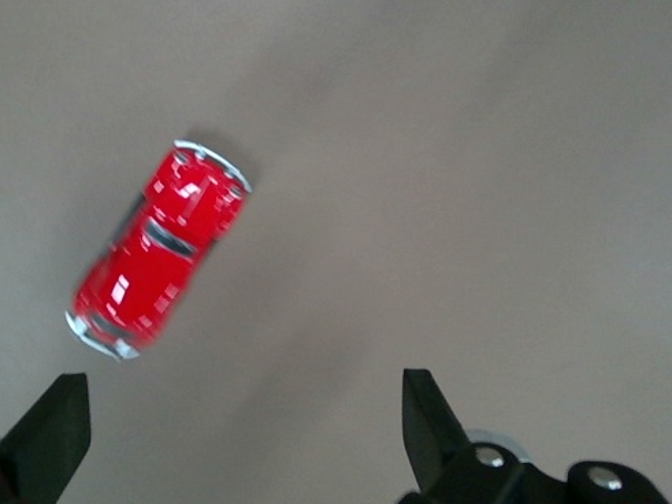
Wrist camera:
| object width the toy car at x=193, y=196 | 4.1cm |
